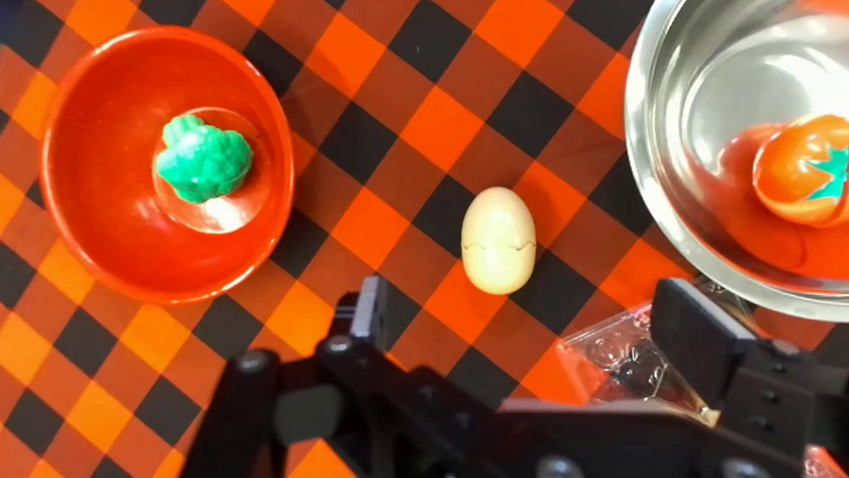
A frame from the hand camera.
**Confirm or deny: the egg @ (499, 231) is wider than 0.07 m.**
nope

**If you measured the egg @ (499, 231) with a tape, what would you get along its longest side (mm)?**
Around 64 mm, longest side.

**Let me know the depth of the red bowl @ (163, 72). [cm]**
Depth: 31.5 cm.

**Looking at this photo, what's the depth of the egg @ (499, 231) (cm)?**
Around 28.3 cm.

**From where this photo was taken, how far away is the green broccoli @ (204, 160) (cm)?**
Somewhere near 29.5 cm.

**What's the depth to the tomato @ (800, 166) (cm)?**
Its depth is about 25.8 cm.

